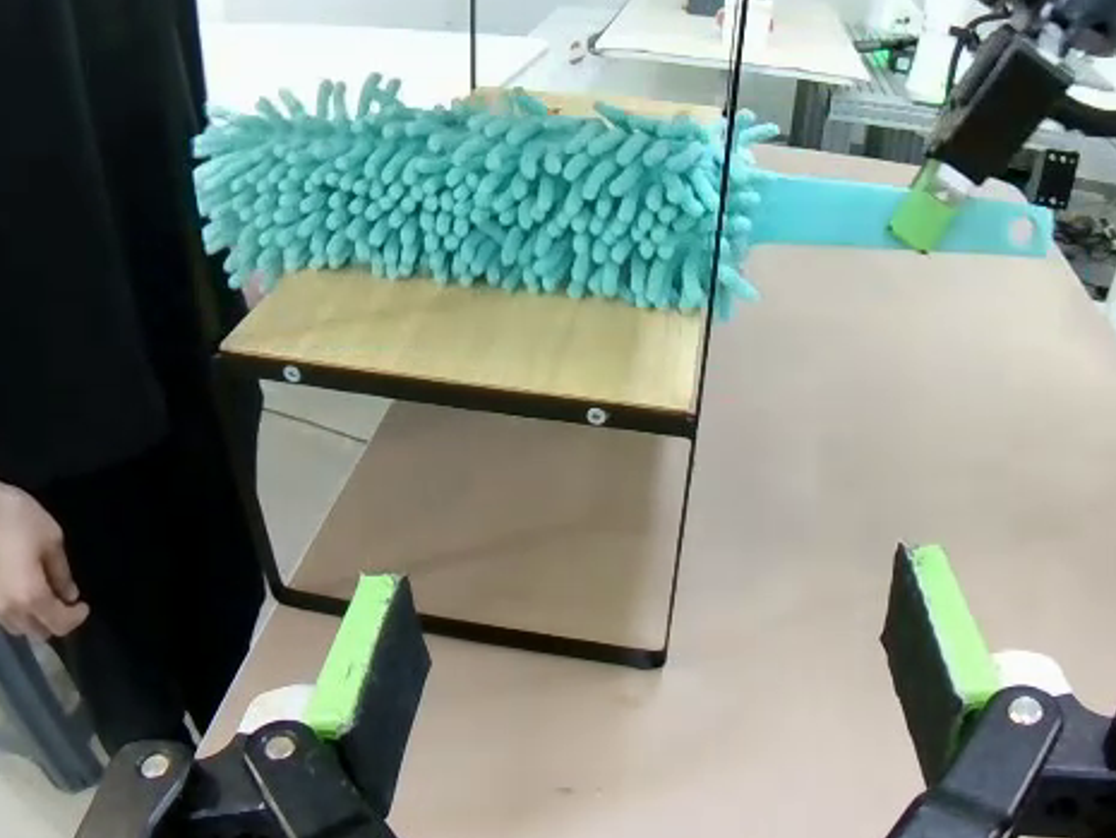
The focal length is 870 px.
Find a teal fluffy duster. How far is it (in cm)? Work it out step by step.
Pixel: (502, 193)
Edges: (477, 282), (488, 97)
Size in pixels = √((488 − 477)² + (282 − 97)²) = 185 px
Real size ≈ 8.6 cm
Depth = focal length × real size ÷ size in pixels = 870 × 8.6 ÷ 185 = 40.4 cm
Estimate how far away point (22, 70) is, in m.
0.413
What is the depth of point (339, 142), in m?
0.384
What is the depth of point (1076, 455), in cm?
56.4
